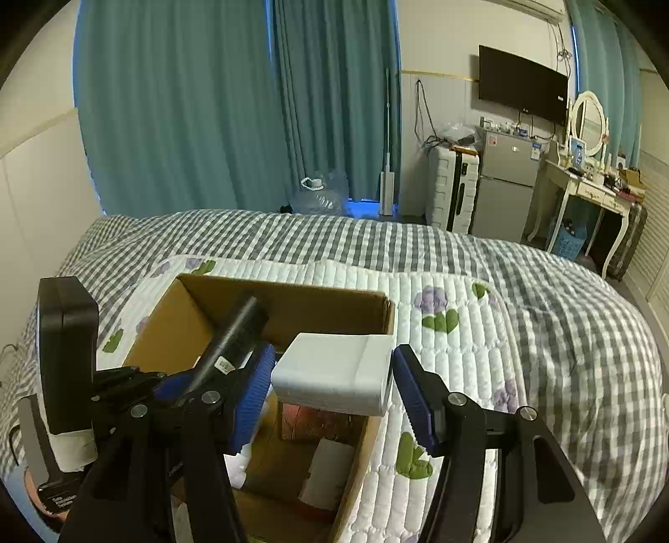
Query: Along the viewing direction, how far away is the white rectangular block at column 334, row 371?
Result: 10.4 centimeters.
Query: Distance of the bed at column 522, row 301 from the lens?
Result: 26.2 centimeters.
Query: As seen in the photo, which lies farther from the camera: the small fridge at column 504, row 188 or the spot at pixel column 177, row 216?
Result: The small fridge at column 504, row 188.
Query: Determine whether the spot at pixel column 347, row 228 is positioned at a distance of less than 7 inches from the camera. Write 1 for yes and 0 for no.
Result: 0
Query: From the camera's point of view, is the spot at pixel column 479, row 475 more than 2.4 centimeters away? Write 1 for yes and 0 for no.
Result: 1
